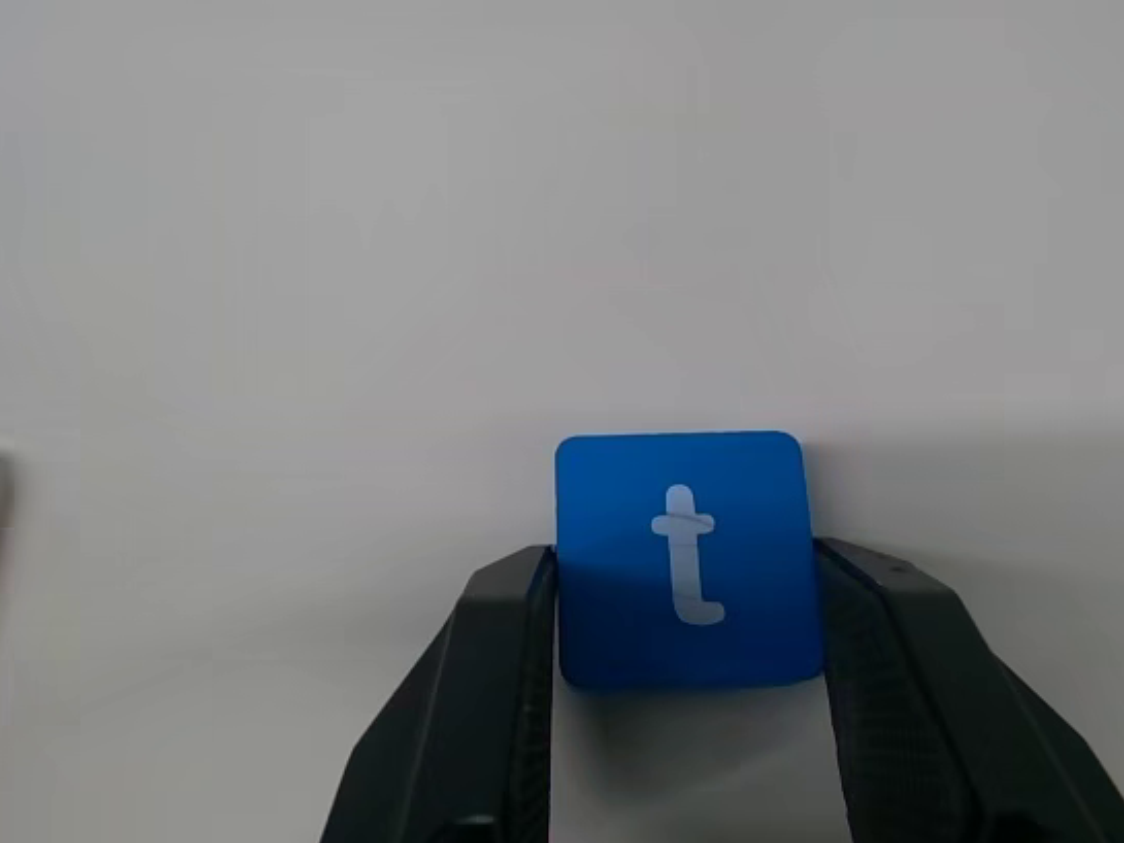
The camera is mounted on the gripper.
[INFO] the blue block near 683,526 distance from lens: 9.8 centimetres
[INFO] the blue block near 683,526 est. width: 3.0 centimetres
